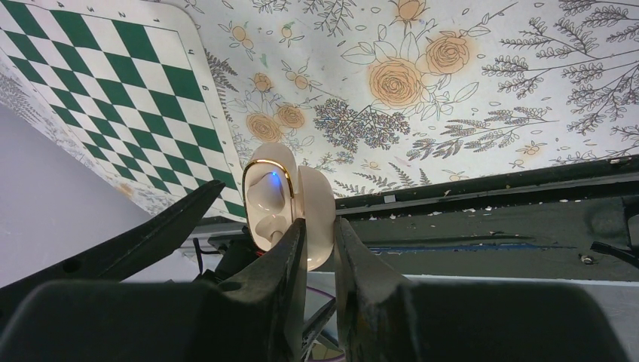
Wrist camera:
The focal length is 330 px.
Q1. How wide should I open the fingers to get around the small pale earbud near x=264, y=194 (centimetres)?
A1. Roughly 1.5 centimetres.

